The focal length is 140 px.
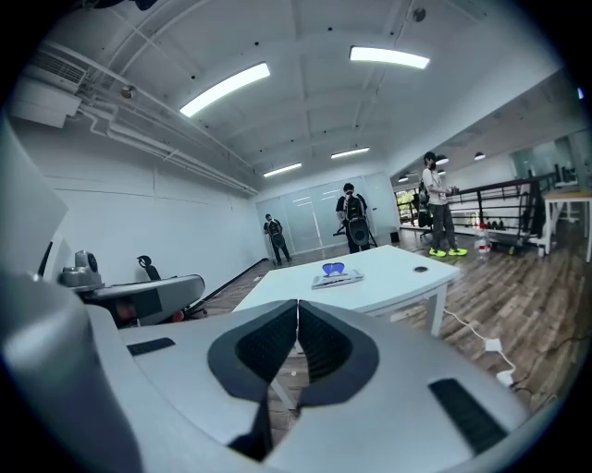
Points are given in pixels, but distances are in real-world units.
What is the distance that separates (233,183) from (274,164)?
6.058 feet

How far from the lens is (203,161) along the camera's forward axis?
9.077 ft

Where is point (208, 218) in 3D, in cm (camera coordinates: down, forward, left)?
(-39.0, 303.1, 215.0)

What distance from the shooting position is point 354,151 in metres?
3.561

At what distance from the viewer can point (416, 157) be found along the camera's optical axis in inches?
108.46

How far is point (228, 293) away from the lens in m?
2.597

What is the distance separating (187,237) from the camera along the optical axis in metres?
2.339

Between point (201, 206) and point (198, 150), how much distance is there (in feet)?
4.545

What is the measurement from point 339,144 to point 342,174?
107.4cm

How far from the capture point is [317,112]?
2.800 m

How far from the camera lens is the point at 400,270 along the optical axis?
49.6 centimetres

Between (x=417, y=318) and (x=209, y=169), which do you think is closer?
(x=417, y=318)

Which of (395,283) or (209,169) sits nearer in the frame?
(395,283)

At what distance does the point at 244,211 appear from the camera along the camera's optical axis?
469.1 cm

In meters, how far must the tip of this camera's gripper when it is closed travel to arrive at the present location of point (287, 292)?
0.540

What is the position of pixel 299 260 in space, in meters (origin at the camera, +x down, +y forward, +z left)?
(0.794, 4.149, -0.045)

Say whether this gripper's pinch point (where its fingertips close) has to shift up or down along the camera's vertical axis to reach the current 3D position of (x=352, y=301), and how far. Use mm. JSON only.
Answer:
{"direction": "down", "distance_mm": 162}

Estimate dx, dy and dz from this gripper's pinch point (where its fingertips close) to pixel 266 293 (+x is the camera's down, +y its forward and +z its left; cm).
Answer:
(22.9, 52.7, 14.1)

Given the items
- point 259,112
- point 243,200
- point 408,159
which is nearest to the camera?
point 259,112

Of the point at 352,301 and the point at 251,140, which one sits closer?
the point at 352,301

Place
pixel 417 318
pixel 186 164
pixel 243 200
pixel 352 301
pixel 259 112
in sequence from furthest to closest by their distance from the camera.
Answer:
pixel 243 200 → pixel 259 112 → pixel 186 164 → pixel 417 318 → pixel 352 301

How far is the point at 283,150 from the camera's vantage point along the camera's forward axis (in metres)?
3.993

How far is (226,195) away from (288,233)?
99.00 inches

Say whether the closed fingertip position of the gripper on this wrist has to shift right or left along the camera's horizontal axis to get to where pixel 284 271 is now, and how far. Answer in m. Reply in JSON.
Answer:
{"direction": "left", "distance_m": 0.084}

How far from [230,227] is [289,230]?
2163 millimetres

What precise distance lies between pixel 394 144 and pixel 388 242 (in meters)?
3.179

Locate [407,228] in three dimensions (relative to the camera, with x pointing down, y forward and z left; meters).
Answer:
(-0.221, 4.386, -4.043)
